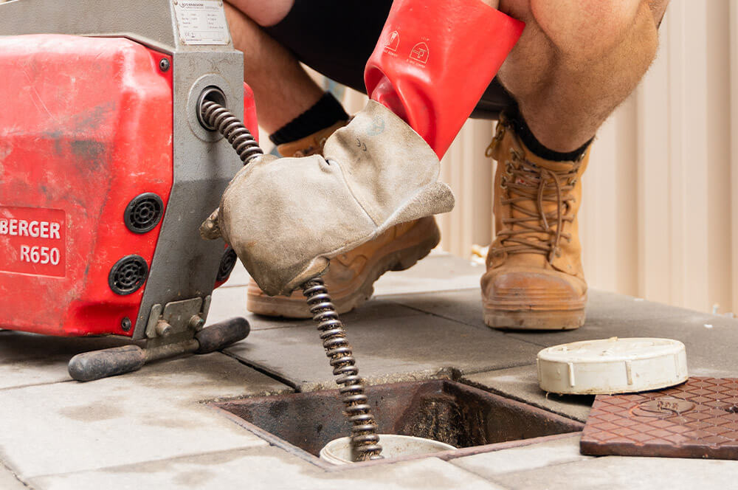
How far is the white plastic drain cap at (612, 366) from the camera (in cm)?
222.1
